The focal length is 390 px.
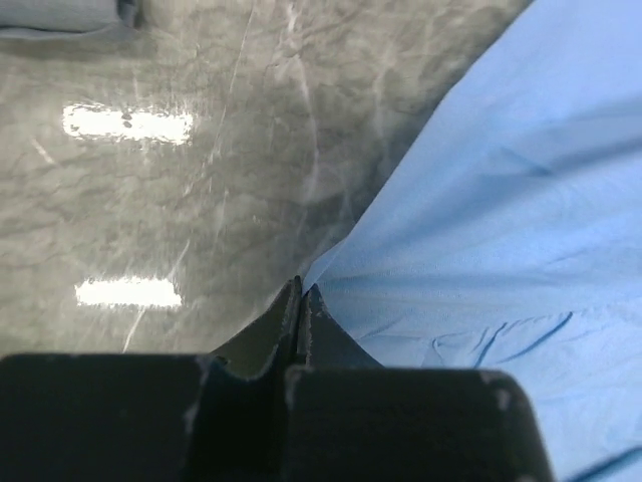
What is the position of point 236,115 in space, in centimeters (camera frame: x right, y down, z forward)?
(-3.6, -5.5, 17.0)

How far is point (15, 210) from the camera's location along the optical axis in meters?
0.159

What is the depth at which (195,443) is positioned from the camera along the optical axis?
0.034 meters

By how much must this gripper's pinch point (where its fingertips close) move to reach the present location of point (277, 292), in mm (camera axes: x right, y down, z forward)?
(-15, 7, 45)

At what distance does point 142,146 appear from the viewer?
0.539 ft

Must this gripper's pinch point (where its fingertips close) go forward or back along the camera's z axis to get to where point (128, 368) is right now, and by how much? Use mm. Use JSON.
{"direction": "back", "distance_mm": 116}

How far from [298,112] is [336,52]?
0.102 ft

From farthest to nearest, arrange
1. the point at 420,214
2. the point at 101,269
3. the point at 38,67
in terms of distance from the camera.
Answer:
the point at 420,214 → the point at 101,269 → the point at 38,67

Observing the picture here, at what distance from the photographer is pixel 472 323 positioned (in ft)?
0.725

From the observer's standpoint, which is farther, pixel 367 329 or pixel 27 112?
pixel 367 329

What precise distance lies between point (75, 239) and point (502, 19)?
22.0cm

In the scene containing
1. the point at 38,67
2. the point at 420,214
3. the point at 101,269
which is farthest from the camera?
the point at 420,214

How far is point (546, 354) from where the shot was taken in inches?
9.47

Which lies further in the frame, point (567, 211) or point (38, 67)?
point (567, 211)

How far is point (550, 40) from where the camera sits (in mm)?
187

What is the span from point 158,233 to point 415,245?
0.400 feet

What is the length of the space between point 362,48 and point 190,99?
0.079 m

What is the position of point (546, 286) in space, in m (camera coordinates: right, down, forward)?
(0.129, 0.024, 0.221)

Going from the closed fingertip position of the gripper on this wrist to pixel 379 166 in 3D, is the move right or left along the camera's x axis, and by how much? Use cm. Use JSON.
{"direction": "right", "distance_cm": 3.5}

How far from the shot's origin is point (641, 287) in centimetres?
23.7

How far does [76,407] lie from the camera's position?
3.1 centimetres

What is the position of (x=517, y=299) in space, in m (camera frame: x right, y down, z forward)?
(0.111, 0.032, 0.220)

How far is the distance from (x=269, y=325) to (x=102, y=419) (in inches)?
2.69

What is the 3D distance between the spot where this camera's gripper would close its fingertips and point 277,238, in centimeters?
4.5

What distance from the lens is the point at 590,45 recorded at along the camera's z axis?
0.627 ft

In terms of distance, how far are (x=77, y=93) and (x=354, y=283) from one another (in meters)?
0.145

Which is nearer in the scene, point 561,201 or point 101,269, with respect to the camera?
point 101,269
